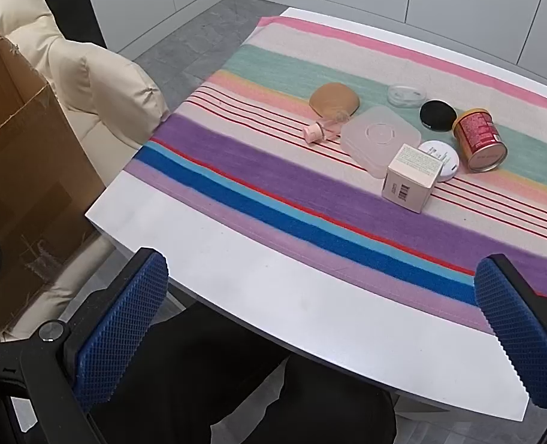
How far off is the surface at 410,279 from whoever took this picture? Report lengths in cm.
~36.3 centimeters.

I want to know how far the surface at 504,43 is from the camera. Report lengths in cm.
~102.0 centimeters.

Determine whether the surface at 307,255 or the surface at 493,309 is closer to the camera.
The surface at 493,309.

I'm wondering how far the surface at 417,25 is from the surface at 410,279. Report lengths in cm.
~122.1 centimeters.

Please estimate how far the surface at 353,107 lies from the surface at 504,43. Report lengths in cm.
~101.4 centimeters.

Can you tell how far the surface at 177,274 is from the camera? Report lengths in cm.
~39.1 centimeters.

Which would the camera see as farther away: the surface at 353,107 or the surface at 417,25?
The surface at 417,25.

